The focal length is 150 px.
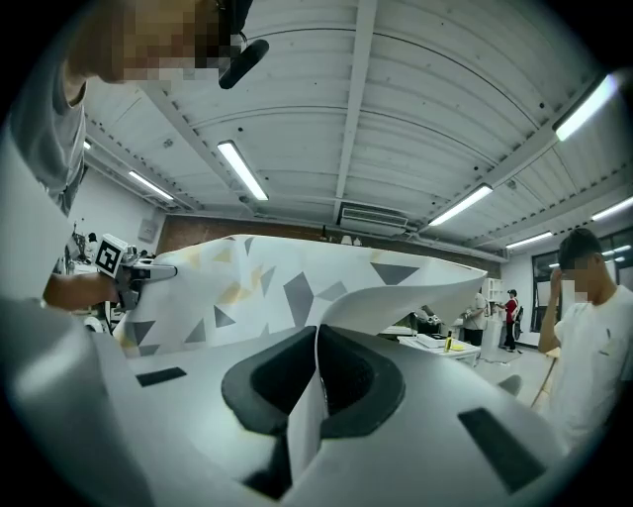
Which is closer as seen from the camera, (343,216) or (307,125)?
(307,125)

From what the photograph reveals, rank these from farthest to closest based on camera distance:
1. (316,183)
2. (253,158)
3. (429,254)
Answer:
(429,254) → (316,183) → (253,158)

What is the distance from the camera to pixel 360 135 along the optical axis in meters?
1.40

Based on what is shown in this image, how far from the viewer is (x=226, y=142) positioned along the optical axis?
1.27 meters

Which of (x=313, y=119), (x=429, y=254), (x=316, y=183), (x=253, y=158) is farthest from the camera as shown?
(x=429, y=254)

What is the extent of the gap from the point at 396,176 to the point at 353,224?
4.319ft

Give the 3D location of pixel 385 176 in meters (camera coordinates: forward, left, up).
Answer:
(1.966, -1.029, 1.164)

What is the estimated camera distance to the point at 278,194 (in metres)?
2.88

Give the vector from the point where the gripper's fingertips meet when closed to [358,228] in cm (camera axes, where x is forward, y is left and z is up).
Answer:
(309.3, -94.2, 64.2)

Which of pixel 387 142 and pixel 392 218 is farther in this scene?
pixel 392 218

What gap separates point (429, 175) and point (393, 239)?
1773 millimetres

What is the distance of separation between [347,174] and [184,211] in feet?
16.75

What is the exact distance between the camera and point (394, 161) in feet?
5.44

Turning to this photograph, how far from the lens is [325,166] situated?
6.603 feet

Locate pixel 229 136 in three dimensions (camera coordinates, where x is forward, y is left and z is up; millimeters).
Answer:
(1531, 1153, 1594)

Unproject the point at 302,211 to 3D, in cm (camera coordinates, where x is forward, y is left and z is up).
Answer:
(359.7, 34.2, 107.4)

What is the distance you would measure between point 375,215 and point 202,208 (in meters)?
4.86

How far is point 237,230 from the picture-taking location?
3.69m

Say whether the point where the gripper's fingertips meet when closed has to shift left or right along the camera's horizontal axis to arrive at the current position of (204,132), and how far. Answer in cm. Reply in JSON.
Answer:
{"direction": "left", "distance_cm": 151.9}

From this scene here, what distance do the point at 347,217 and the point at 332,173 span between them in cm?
92.1

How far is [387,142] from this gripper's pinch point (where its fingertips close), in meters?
2.05

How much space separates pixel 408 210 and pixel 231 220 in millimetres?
4327

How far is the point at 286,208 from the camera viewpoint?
3.59 m

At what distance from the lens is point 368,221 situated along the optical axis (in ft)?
9.18

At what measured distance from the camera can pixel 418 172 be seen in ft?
5.57

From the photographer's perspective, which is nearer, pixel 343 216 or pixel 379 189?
pixel 379 189
